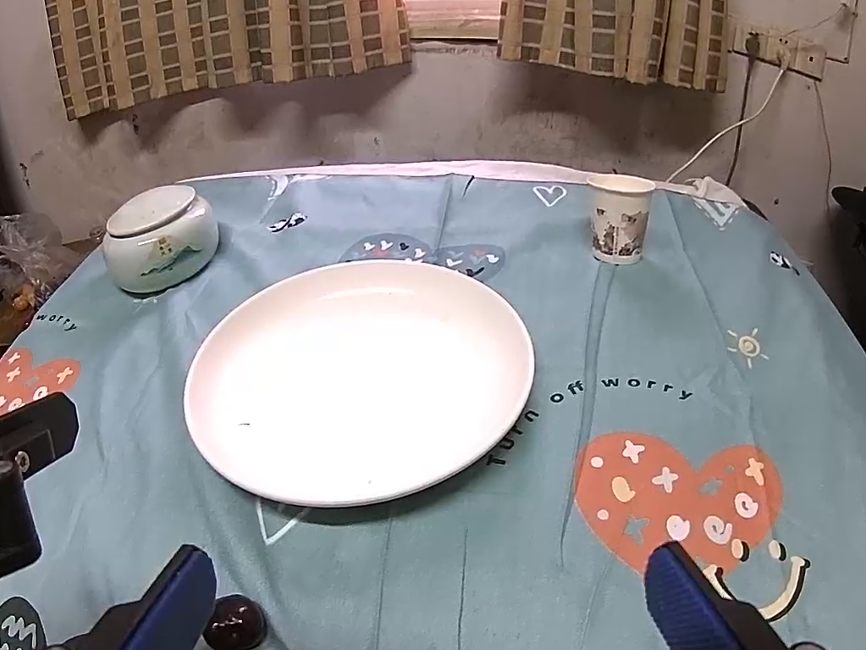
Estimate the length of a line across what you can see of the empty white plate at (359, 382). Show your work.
Actual size ≈ 25.2 cm
Edges: (185, 420), (533, 345)
Size in pixels = sqrt((533 - 185)^2 + (420 - 345)^2) = 356 px
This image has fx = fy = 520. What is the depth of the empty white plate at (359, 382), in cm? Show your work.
Distance = focal length * actual size / size in pixels = 520 * 25.2 / 356 = 36.8 cm
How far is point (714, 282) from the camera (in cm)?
46.6
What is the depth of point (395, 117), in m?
1.04
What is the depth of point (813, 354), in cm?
38.0
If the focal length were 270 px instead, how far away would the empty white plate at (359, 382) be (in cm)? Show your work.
Distance = focal length * actual size / size in pixels = 270 * 25.2 / 356 = 19.1 cm
